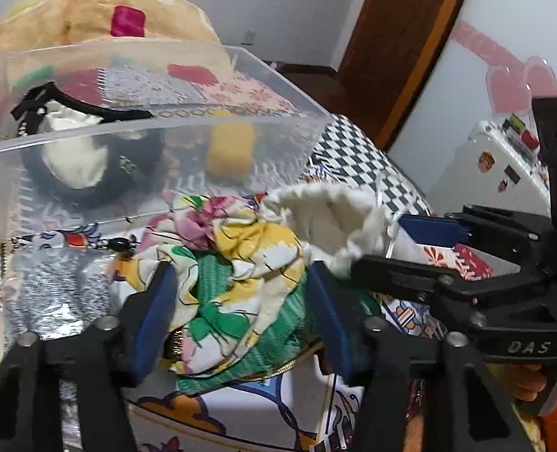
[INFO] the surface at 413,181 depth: 127.2 centimetres.
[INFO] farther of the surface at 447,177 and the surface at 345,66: The surface at 345,66.
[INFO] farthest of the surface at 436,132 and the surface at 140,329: The surface at 436,132.
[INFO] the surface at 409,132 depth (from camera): 120.6 centimetres.
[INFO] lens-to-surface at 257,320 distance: 11.4 centimetres.
